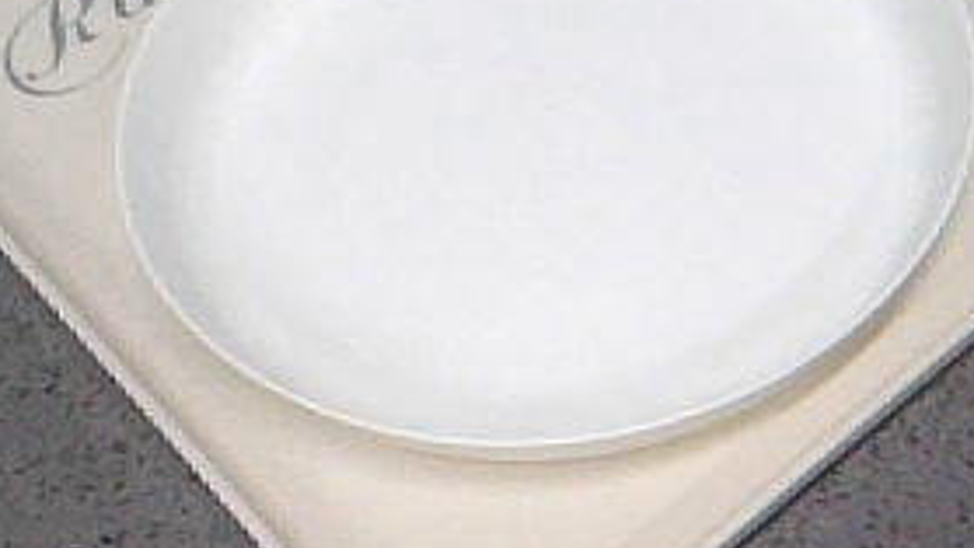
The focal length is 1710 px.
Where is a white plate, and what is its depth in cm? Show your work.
Location: (553, 123)
Opposite edges: (123, 125), (972, 125)
Size in pixels = 972 - 123 = 849 px
Actual size ≈ 18.0 cm
Depth = focal length × actual size / size in pixels = 1710 × 18.0 / 849 = 36.3 cm
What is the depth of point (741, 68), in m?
0.385
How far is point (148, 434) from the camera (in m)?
0.346
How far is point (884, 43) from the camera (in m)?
0.380
